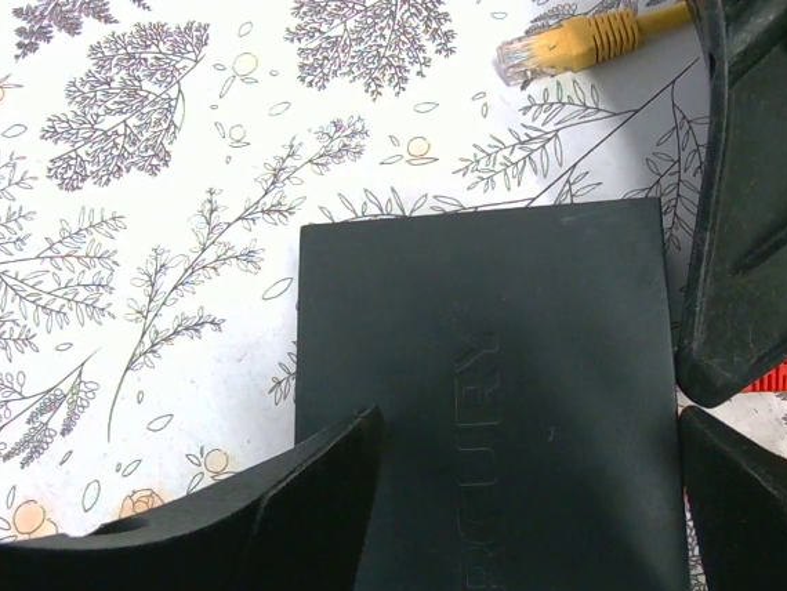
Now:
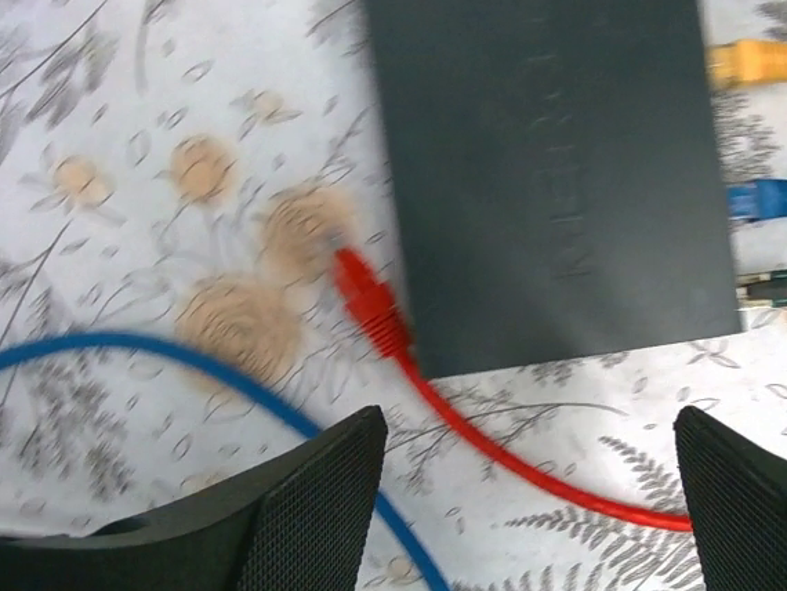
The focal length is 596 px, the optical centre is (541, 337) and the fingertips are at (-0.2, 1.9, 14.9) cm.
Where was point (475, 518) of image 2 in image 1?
out of view
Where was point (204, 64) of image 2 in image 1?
[166, 416]
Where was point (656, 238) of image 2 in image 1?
out of view
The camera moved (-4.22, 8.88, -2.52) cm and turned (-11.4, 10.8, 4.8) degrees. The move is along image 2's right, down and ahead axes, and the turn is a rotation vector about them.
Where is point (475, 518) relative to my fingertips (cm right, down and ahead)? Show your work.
In image 1: out of view, so can't triangulate
Estimated depth: about 20.2 cm
Right of the camera = (x - centre x) * depth / focal length = (475 - 541) * 20.2 / 596 = -2.2 cm
Down from the camera = (y - centre y) * depth / focal length = (518 - 337) * 20.2 / 596 = 6.1 cm
Offset = (right, down, depth) - fingertips = (-2.2, 6.1, 20.2) - (-0.2, 1.9, 14.9) = (-2.0, 4.2, 5.3) cm
Between the fingers? no
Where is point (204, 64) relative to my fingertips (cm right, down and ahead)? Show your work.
In image 1: (166, 416)
Lens distortion: small
With the camera's turn undone = (166, 416) rotated by (11.4, -10.8, -4.8) degrees = (-3, 340)
Disparity in y = 340 - 64 = 276 px
Pixels from centre = 340 - 337 = 3 px
Depth = (focal length * move down - pixels from centre * move ahead) / disparity = (596 * 8.88 - 3 * (-2.52)) / 276 = (5292.48 - (-7.56)) / 276 = 5300.04 / 276 = 19.2 cm
Right of the camera: about -11.0 cm
Down from the camera: about -8.9 cm
Offset = (right, down, depth) - fingertips = (-11.0, -8.9, 19.2) - (-0.2, 1.9, 14.9) = (-10.8, -10.8, 4.3) cm
Between the fingers? no
